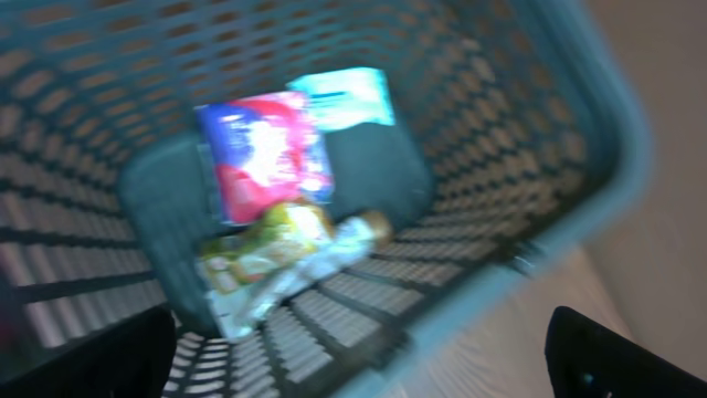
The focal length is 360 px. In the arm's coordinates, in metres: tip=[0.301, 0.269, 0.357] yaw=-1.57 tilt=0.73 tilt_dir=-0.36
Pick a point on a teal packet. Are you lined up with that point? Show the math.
Teal packet: at (347, 92)
Spot straight below the gripper: (267, 291)
Offset right in the picture ≈ 0.085 m
Offset up in the picture ≈ 0.246 m
Picture right, in the arm's axes = (cos(yaw), sin(yaw)) = (cos(-1.57), sin(-1.57)) = (0.001, -1.000)
Picture up, in the arm's axes = (-sin(yaw), cos(yaw)) = (1.000, 0.001)
Move = offset right × picture right + offset up × picture up = 0.085 × (0.001, -1.000) + 0.246 × (1.000, 0.001) = (0.246, -0.085) m
Goal = tip + move = (0.301, 0.269) + (0.246, -0.085) = (0.547, 0.184) m
Distance to move = √(0.246² + (-0.085)²) = 0.260 m
Lined up (within 0.02 m)? 0.260 ≥ 0.02, so no
